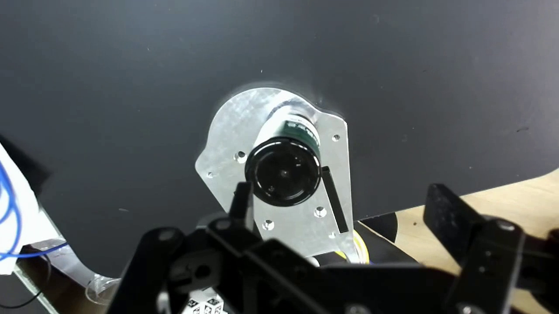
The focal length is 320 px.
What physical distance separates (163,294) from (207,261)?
29mm

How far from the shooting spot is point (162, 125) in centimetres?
39.5

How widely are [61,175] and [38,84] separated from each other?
4.85 inches

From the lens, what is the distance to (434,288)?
0.088 metres

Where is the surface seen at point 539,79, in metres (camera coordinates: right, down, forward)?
(0.276, -0.085, 0.343)

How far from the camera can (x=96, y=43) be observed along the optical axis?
364 mm

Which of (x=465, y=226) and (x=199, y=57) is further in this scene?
(x=199, y=57)

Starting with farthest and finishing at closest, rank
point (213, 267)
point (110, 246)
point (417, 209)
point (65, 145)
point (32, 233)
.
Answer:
1. point (417, 209)
2. point (32, 233)
3. point (110, 246)
4. point (65, 145)
5. point (213, 267)

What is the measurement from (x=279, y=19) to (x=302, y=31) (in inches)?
1.07

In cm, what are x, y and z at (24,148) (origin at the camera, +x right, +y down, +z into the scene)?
(-33.9, -1.4, 42.3)

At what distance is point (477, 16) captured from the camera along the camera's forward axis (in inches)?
12.78

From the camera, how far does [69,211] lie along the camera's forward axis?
1.497 feet

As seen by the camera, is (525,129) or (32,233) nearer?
(525,129)

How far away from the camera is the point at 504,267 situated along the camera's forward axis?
0.286 feet

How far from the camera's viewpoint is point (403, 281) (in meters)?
0.090

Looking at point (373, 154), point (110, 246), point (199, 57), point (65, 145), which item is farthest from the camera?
point (110, 246)

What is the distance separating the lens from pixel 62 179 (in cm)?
43.7

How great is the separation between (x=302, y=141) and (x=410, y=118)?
0.591 feet

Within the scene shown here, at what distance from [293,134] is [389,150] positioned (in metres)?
0.174

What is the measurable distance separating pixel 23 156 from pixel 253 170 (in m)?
0.366

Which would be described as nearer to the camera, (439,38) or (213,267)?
(213,267)

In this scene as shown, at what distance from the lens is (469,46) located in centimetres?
33.6

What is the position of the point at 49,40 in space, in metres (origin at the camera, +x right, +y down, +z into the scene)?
(-0.264, -0.135, 0.367)
